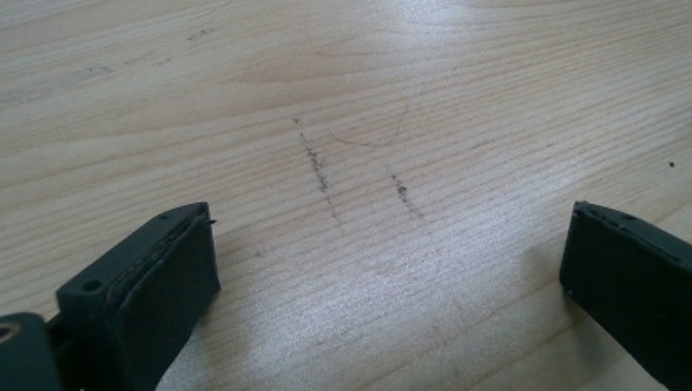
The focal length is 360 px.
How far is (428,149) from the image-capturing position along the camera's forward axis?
0.377 ft

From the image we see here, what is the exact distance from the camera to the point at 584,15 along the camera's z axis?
14.3 cm

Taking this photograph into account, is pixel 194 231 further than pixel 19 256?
No

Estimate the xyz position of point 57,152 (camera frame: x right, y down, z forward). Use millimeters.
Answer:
(-94, -14, 117)

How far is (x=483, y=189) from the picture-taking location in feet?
0.355

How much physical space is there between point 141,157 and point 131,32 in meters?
0.062

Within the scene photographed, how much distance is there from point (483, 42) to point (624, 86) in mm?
51

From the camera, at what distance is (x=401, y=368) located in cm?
8.7

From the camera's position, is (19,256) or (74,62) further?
(74,62)

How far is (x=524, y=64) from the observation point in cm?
13.1

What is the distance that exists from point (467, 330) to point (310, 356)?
0.040 meters

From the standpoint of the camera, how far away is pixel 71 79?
131 millimetres

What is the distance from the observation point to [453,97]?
12.5 cm

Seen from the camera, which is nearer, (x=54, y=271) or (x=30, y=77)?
(x=54, y=271)

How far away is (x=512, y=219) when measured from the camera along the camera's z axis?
104 mm

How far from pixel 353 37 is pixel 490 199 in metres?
0.080

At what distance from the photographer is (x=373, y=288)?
3.76 inches

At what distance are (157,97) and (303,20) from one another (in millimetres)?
63

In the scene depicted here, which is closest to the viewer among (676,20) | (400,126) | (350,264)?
(350,264)

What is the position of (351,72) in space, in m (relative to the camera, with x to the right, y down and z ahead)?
(0.002, -0.044, 0.130)

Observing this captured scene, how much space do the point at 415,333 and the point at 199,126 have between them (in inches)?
3.66

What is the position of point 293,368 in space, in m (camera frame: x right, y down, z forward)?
(-0.013, 0.042, 0.087)

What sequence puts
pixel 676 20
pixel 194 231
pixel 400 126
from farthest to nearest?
1. pixel 676 20
2. pixel 400 126
3. pixel 194 231
